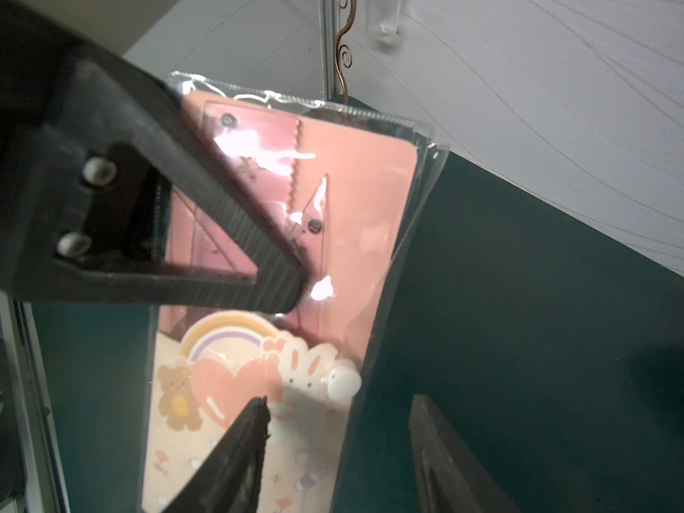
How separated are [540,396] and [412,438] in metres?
0.331

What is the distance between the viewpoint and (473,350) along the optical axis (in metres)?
0.373

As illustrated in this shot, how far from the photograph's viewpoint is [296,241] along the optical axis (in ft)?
0.307

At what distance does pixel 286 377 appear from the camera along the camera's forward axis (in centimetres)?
10.0

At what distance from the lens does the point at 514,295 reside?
1.392 feet

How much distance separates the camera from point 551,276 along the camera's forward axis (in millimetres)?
446

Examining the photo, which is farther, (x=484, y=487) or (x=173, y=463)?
(x=173, y=463)

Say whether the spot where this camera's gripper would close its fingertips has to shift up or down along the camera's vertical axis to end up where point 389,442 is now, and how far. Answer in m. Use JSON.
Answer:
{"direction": "down", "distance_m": 0.133}

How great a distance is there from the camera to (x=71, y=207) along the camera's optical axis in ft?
0.222

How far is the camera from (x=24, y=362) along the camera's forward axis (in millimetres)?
341

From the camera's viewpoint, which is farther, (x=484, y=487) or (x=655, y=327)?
(x=655, y=327)

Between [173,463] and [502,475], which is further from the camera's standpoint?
[502,475]

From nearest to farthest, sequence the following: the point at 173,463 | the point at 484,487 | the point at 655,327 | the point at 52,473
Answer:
the point at 484,487
the point at 173,463
the point at 52,473
the point at 655,327

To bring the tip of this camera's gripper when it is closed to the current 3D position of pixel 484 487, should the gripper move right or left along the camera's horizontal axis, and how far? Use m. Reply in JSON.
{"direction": "right", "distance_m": 0.034}

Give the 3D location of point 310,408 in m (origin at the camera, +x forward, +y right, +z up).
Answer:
(0.102, -0.011, -0.050)

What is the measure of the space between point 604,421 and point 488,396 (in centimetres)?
12.0

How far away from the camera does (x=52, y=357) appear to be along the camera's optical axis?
35.0cm

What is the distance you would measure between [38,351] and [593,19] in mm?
808

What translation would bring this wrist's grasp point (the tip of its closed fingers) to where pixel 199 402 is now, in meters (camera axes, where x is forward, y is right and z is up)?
(0.009, -0.049, -0.001)

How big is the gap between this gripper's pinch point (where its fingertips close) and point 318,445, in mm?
18

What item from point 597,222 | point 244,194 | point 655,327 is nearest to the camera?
point 244,194

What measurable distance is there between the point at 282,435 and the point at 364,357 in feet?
0.135

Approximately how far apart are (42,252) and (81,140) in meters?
0.028

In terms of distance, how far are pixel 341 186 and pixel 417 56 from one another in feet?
1.992

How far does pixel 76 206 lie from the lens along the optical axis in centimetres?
6.8

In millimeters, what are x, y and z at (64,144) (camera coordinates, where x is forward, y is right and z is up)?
(65, -66, 25)

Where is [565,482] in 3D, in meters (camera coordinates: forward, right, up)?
(0.295, 0.218, -0.206)
